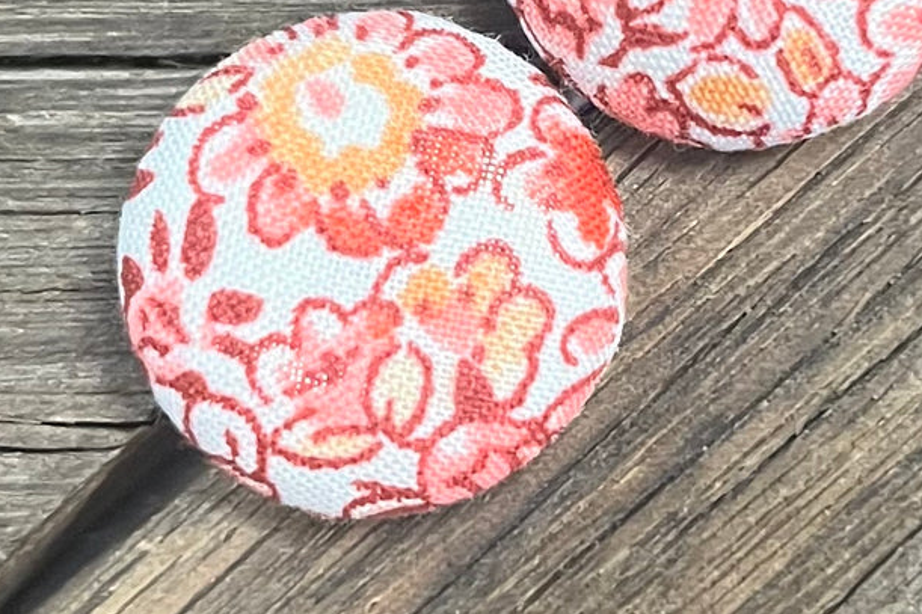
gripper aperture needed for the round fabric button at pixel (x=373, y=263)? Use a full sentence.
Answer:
To grasp the round fabric button at pixel (x=373, y=263), the gripper must open about 2.8 centimetres.
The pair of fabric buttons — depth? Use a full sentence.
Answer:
The camera is separated from the pair of fabric buttons by 11.4 centimetres.
